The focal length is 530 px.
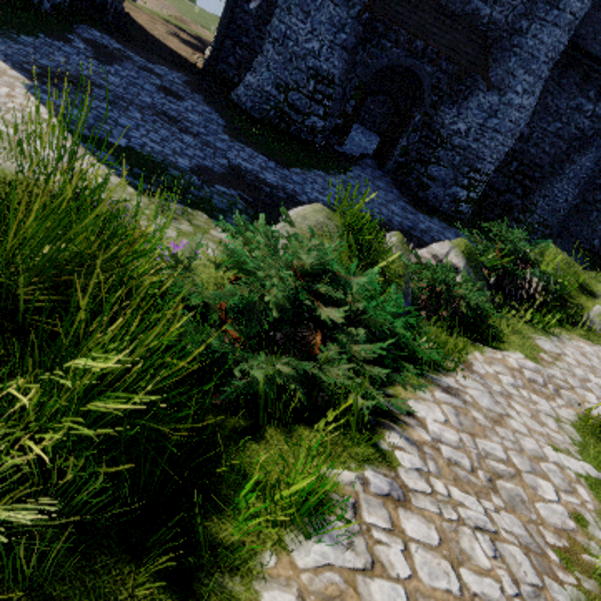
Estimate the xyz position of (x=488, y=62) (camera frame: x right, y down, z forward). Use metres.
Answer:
(7.59, -9.41, 23.85)

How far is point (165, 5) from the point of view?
4982 centimetres

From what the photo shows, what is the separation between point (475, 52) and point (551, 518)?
22825 mm

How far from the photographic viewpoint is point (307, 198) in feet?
59.3

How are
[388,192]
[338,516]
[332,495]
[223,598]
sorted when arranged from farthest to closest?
[388,192]
[332,495]
[338,516]
[223,598]

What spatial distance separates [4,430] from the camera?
2.23 metres

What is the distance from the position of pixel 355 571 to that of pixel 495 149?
25543 mm

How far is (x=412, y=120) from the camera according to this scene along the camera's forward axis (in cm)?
2583

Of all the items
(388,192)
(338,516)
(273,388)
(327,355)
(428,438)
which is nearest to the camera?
(338,516)

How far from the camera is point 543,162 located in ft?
94.4

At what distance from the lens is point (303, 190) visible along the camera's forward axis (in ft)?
61.0

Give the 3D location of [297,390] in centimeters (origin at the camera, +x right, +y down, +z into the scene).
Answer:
(-3, 71, 406)

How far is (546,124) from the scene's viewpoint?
28082 millimetres

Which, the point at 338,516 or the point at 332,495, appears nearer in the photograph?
the point at 338,516

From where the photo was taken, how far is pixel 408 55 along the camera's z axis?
24.2m

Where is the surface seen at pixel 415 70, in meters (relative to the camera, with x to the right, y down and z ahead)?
(4.76, -9.39, 24.46)

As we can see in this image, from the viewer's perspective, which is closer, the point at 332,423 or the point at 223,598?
the point at 223,598

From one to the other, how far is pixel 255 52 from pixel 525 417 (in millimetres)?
24186

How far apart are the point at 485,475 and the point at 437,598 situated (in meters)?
2.14

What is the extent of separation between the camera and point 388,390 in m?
5.54

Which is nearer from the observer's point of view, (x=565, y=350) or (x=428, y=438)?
(x=428, y=438)

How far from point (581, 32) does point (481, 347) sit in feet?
77.0

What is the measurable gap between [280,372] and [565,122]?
93.5ft
